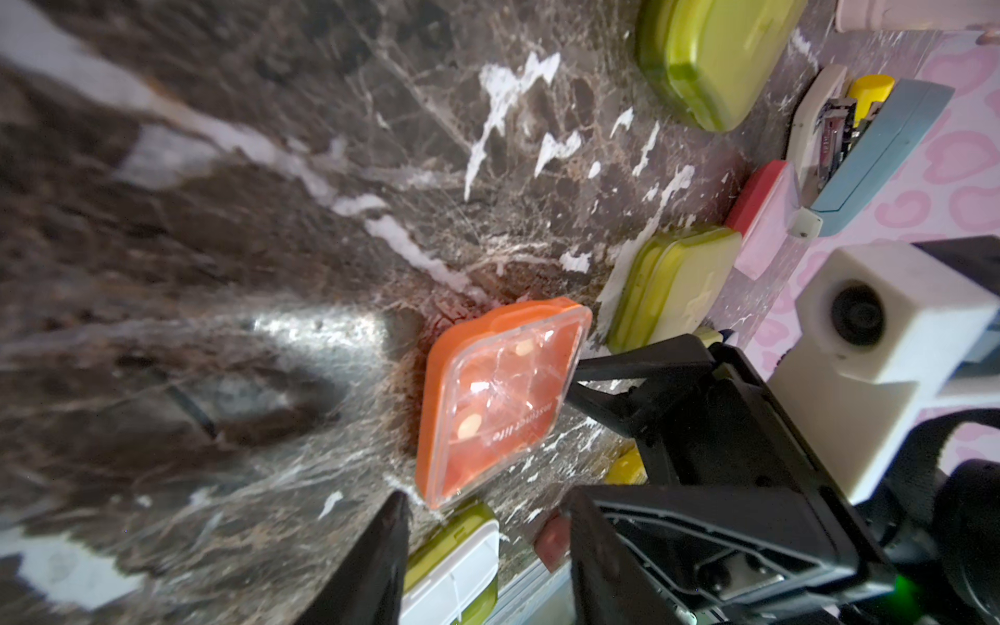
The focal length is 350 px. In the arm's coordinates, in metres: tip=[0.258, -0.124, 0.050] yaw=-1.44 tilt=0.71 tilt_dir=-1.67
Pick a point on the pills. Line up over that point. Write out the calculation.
Pills: pixel (469, 426)
Spot straight below the gripper: (440, 448)
Offset right in the picture ≈ 0.013 m
Offset up in the picture ≈ -0.003 m
Picture right, in the arm's axes = (cos(yaw), sin(yaw)) = (cos(-1.44), sin(-1.44)) = (0.130, -0.991)
Picture up, in the arm's axes = (-sin(yaw), cos(yaw)) = (0.991, 0.130)
Move = offset right × picture right + offset up × picture up = 0.013 × (0.130, -0.991) + (-0.003) × (0.991, 0.130) = (-0.001, -0.013) m
Goal = tip + move = (0.258, -0.124) + (-0.001, -0.013) = (0.257, -0.137) m
Distance to move = √((-0.001)² + (-0.013)²) = 0.013 m
Lined up before moving (within 0.02 m)? 0.013 < 0.02, so yes
